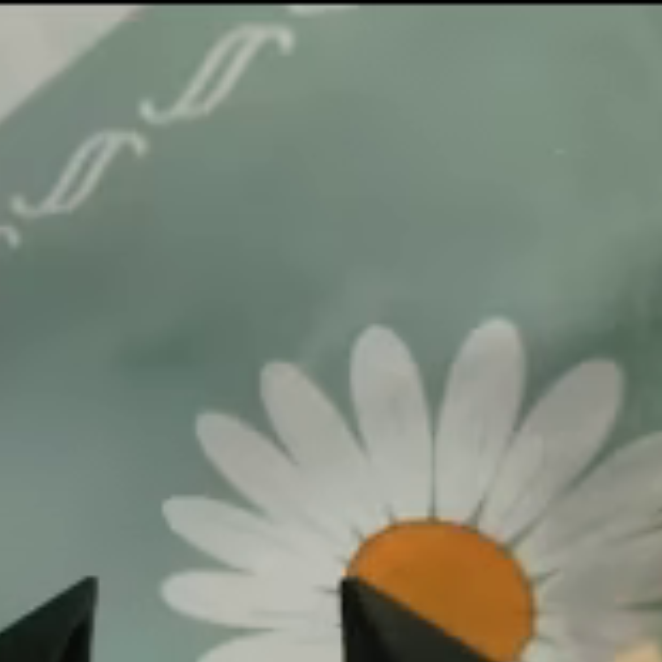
How much distance separates the camera from point (459, 506)? (Unit: mm) Roughly is fine.
213

How much distance separates the camera from point (459, 32)? (Unit: mm) Roughly is fine.
192

How much distance separates the camera from point (420, 339)? (Unit: mm) Roughly is fine.
206

